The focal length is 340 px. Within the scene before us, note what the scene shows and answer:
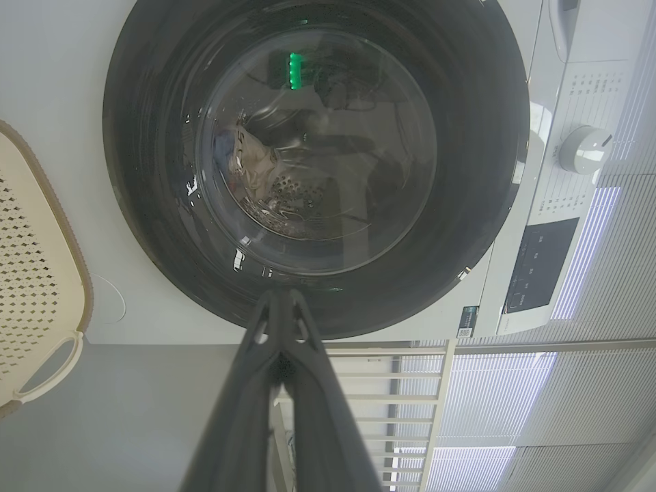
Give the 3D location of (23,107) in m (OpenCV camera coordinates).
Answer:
(-0.381, -0.176, 0.373)

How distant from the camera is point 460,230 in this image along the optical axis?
0.428 meters

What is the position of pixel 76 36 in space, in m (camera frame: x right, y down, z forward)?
(-0.280, -0.237, 0.344)

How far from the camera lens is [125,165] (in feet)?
1.234

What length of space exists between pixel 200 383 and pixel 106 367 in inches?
20.42

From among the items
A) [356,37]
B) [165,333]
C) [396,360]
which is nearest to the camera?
[356,37]

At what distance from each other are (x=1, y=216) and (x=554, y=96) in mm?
690

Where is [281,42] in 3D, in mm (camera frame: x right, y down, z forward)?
(-52, -228, 374)

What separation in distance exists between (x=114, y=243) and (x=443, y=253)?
0.465 meters

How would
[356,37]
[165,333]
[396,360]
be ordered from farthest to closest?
1. [396,360]
2. [165,333]
3. [356,37]

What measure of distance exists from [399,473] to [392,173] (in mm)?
2536

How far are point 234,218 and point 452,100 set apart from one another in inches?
11.98

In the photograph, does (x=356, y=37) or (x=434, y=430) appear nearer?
(x=356, y=37)

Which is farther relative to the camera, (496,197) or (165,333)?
(165,333)

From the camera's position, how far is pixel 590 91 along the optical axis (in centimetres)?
40.6

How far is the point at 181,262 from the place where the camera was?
43.7 centimetres

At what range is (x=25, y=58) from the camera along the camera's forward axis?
1.146ft

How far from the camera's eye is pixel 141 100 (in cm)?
35.0

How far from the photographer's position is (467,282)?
514mm

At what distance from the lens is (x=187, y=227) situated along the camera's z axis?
0.423 meters

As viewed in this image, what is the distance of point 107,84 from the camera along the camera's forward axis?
1.112ft

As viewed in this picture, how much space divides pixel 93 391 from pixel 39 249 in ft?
1.146
